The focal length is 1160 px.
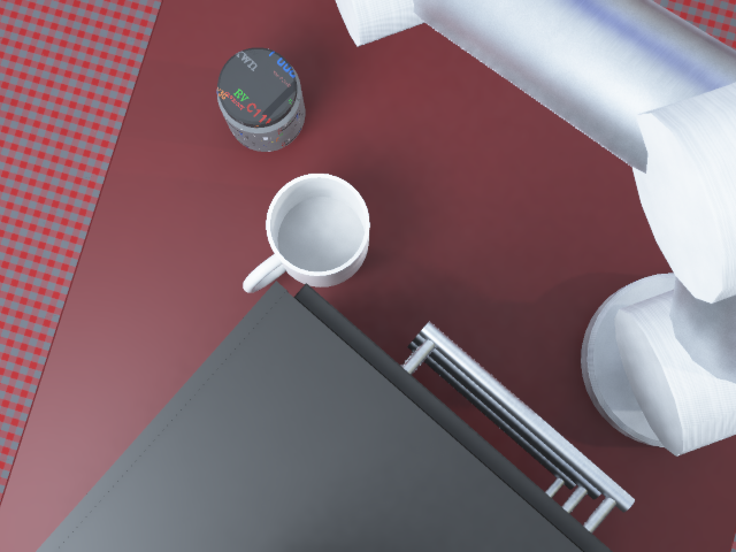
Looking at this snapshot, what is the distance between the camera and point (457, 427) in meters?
0.693

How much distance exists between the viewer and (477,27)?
688 millimetres

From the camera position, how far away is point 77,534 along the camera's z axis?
67.4 centimetres

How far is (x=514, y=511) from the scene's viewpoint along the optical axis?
0.677 metres

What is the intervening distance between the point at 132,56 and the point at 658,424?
1.139m

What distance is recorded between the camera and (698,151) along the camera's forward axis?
57.3 centimetres

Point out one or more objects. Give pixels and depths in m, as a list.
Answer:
- jar [261,99]: 0.897 m
- mug [314,234]: 0.977 m

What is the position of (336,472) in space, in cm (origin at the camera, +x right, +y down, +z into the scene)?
(-1.9, 11.5, 67.9)

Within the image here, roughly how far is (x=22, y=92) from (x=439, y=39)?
3.011 feet

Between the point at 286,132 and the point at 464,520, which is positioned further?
the point at 286,132

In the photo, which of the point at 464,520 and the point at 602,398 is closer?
the point at 464,520

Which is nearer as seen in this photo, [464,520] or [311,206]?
[464,520]

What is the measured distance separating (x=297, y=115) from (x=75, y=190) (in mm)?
850

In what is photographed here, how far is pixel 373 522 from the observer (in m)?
0.676

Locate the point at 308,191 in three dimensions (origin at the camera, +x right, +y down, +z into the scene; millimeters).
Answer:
(-49, -70, 950)

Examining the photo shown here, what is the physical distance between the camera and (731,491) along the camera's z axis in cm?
96.1

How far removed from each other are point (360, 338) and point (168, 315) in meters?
0.320

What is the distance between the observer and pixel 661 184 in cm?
62.6
